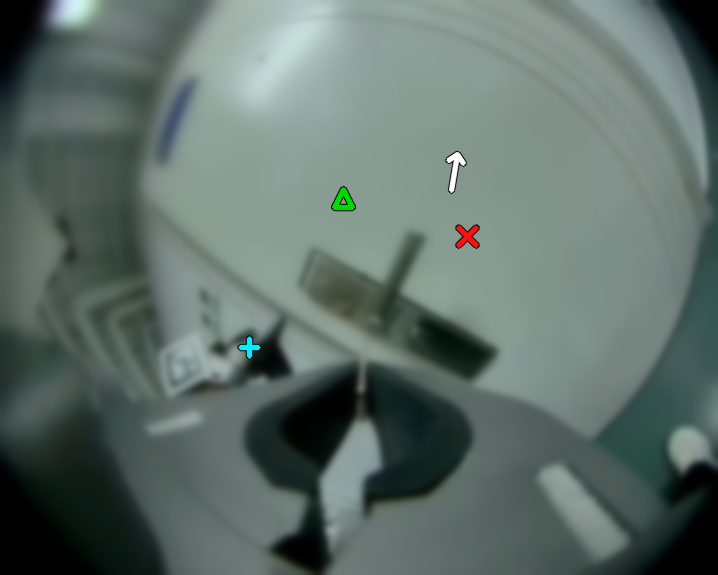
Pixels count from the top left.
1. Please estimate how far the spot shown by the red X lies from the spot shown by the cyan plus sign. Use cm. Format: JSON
{"answer_cm": 32.2}
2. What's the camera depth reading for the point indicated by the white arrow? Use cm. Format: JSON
{"answer_cm": 17.0}
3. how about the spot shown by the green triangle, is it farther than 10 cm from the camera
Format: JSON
{"answer": true}
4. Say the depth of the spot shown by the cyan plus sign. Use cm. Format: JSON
{"answer_cm": 22.1}
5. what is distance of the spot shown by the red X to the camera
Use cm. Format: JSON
{"answer_cm": 19.9}
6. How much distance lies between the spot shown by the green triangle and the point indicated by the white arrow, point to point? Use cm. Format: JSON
{"answer_cm": 15.8}
